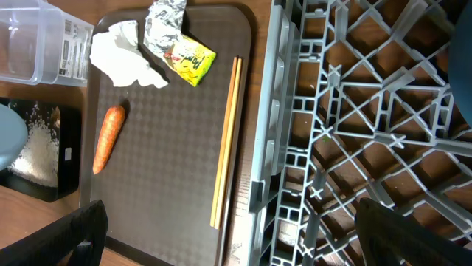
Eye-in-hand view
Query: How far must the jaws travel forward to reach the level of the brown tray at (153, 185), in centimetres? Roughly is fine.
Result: 24 cm
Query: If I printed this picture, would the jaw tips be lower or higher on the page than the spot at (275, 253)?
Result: higher
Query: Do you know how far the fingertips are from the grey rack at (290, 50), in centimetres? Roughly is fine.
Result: 21 cm
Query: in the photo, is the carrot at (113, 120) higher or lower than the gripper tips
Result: higher
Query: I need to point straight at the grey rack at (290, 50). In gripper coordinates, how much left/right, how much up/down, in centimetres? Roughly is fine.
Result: right 6 cm / up 4 cm
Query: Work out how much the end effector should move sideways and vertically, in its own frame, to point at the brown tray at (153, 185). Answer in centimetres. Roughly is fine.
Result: left 13 cm / down 17 cm
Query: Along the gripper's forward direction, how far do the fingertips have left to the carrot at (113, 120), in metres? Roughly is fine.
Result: 0.29 m
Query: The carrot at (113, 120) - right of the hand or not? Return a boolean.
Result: false
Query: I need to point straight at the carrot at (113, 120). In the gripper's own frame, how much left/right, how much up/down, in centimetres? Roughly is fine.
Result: left 20 cm / down 7 cm
